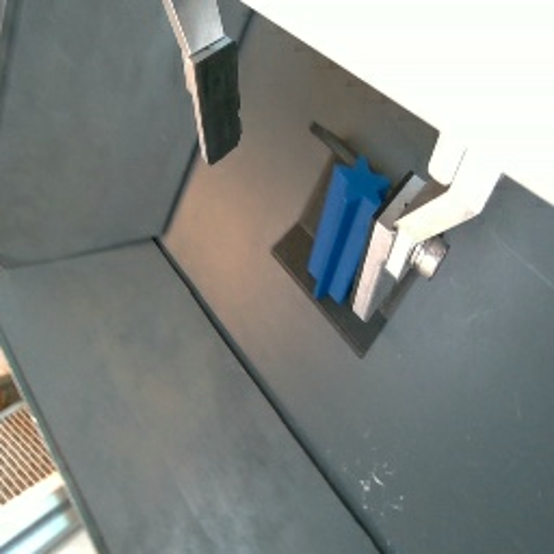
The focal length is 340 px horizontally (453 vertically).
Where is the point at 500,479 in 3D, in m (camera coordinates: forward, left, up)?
(0.294, -0.202, -0.134)

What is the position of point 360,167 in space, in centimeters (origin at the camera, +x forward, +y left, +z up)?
(25.9, -6.9, 6.3)

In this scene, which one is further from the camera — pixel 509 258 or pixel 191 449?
pixel 191 449

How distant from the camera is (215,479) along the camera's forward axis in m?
0.366

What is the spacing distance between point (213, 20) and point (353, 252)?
17.9cm

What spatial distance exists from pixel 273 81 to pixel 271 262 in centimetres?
15.0

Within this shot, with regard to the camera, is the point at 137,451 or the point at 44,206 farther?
the point at 44,206

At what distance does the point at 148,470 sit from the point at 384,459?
0.829 feet

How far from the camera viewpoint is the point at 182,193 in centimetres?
44.6

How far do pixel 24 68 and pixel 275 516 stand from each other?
1.488 feet

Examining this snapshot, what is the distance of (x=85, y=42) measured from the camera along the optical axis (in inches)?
14.22

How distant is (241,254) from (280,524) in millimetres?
228

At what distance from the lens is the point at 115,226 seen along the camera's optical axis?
1.490ft

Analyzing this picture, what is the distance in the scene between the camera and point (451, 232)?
29.7 cm

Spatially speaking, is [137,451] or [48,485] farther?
[48,485]

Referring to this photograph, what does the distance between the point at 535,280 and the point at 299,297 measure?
0.211 meters

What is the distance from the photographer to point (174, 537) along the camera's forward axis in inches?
13.64

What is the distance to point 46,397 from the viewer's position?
1.292 ft

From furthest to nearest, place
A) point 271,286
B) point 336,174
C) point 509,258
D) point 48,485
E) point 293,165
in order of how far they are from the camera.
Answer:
1. point 48,485
2. point 271,286
3. point 293,165
4. point 509,258
5. point 336,174

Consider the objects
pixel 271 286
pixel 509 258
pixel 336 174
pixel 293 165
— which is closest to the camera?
pixel 336 174

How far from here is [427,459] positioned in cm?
32.3

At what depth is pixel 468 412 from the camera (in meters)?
0.302

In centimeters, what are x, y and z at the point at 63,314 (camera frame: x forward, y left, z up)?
(43.1, 26.7, -3.7)
